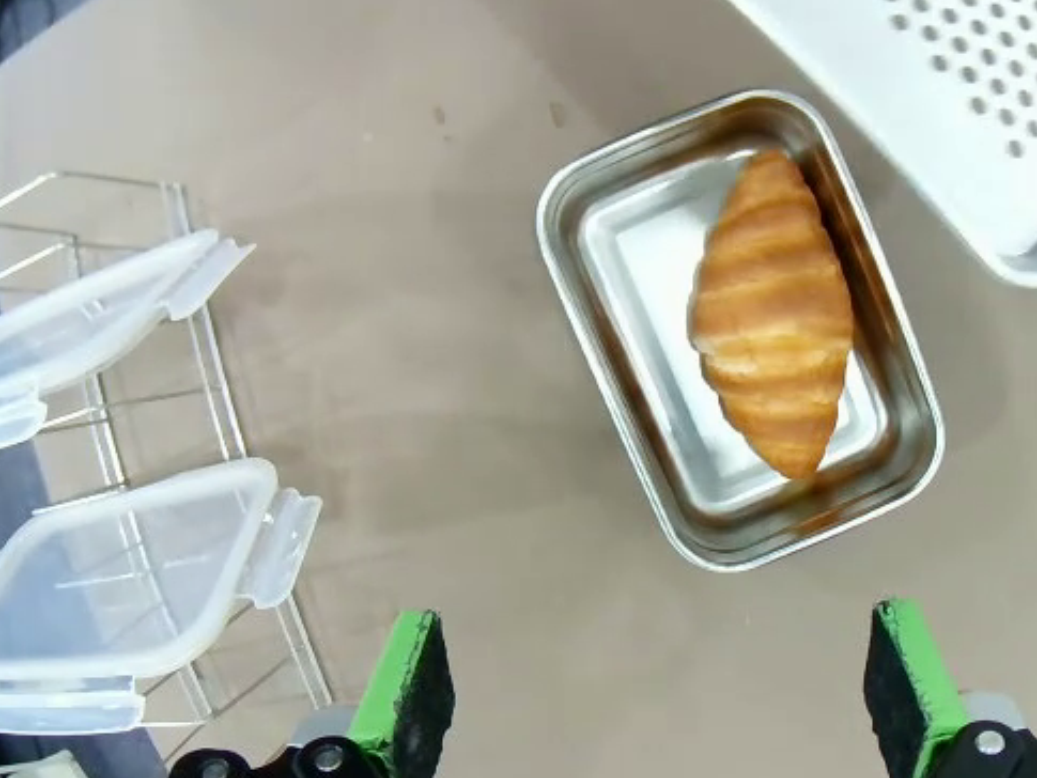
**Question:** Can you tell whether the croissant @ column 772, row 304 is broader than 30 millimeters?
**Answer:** Yes

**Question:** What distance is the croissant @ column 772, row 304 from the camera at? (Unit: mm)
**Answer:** About 318 millimeters

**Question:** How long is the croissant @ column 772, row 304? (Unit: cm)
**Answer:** About 11.8 centimeters

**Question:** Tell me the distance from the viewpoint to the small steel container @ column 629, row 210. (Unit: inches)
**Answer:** About 14.0 inches

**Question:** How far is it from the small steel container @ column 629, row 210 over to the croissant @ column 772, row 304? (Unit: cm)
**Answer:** About 8.6 centimeters

